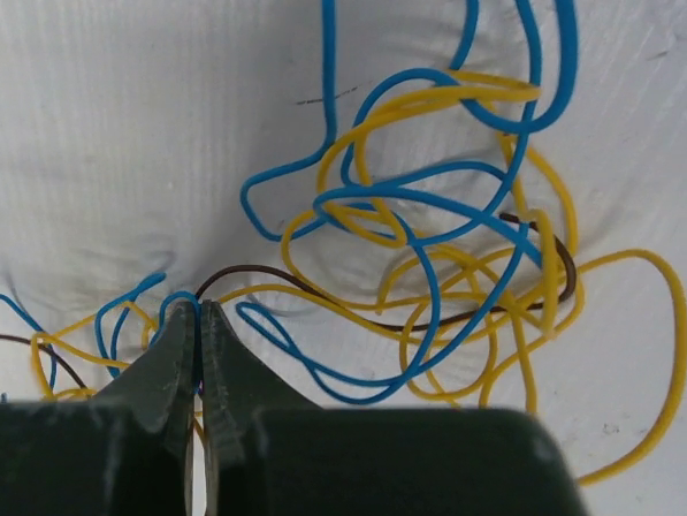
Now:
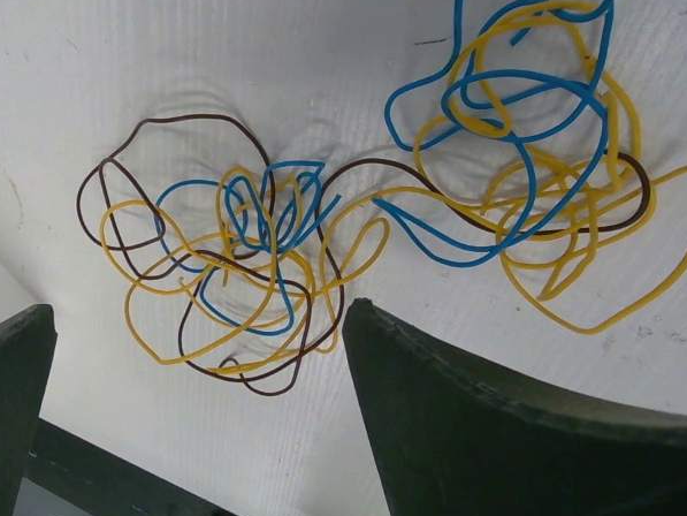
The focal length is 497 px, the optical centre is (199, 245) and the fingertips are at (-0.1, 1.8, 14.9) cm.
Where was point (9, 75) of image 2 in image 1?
out of view
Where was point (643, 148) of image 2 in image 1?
[579, 230]
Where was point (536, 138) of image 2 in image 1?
[436, 241]
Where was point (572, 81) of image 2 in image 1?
[484, 164]
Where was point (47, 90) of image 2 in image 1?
out of view
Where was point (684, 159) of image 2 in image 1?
[631, 239]
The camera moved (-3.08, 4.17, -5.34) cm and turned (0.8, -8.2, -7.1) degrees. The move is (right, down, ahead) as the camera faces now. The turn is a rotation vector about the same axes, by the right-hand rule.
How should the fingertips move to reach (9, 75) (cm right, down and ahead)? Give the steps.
In image 1: out of view, so can't triangulate
Depth by eye ≈ 25.2 cm
Right of the camera = (x - centre x) · depth / focal length = (9 - 199) · 25.2 / 497 = -9.6 cm
Down from the camera = (y - centre y) · depth / focal length = (75 - 245) · 25.2 / 497 = -8.6 cm
From the fingertips = (right, down, depth) - fingertips = (-9.6, -8.6, 25.2) - (-0.1, 1.8, 14.9) = (-9.5, -10.4, 10.3) cm
Is that point where the fingertips would close? no
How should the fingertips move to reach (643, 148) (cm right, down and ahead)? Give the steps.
In image 1: (579, 230)
Lens distortion: small
Corrected for the turn = (579, 230) rotated by (-0.8, 8.2, 7.1) degrees = (705, 294)
Shift in y = 294 - 148 = 146 px
Pixels from centre = 294 - 245 = 49 px
Depth = (focal length · move down - pixels from centre · move ahead) / shift = (497 · 4.17 - 49 · (-5.34)) / 146 = (2072.49 - (-261.66)) / 146 = 2334.15 / 146 = 16.0 cm
Right of the camera ≈ 14.5 cm
Down from the camera ≈ -3.1 cm
From the fingertips = (right, down, depth) - fingertips = (14.5, -3.1, 16.0) - (-0.1, 1.8, 14.9) = (14.6, -4.9, 1.1) cm
Is that point where the fingertips would close? no
